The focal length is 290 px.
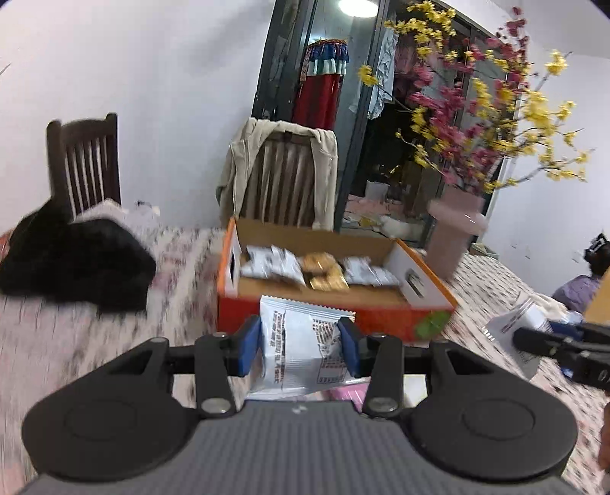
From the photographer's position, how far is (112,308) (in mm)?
308

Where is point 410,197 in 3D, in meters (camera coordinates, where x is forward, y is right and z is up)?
(3.696, 1.521, 0.773)

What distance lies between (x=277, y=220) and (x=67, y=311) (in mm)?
1145

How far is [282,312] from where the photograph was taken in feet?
0.47

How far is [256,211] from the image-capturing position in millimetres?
1336

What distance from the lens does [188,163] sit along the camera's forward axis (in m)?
1.62

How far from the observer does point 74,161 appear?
0.62 m

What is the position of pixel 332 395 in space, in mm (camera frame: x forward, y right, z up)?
(261, 32, -144)

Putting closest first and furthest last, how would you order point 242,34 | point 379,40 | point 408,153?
point 242,34, point 379,40, point 408,153

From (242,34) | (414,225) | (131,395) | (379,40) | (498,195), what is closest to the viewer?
(131,395)

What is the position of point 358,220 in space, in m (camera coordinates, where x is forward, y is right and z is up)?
(3.081, 0.629, 0.354)

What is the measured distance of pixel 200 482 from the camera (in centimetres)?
3.5

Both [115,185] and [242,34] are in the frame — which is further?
[242,34]

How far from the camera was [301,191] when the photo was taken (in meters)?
1.32

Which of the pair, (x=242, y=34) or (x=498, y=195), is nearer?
(x=242, y=34)

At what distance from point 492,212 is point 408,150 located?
167.3 cm

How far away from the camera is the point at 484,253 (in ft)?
7.42

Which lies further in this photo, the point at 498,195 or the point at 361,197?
the point at 361,197

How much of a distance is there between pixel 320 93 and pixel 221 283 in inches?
48.49

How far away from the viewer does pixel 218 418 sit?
0.06m

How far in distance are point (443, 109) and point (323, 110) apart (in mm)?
929

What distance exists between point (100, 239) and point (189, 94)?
1456mm

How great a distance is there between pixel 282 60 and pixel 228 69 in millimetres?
372
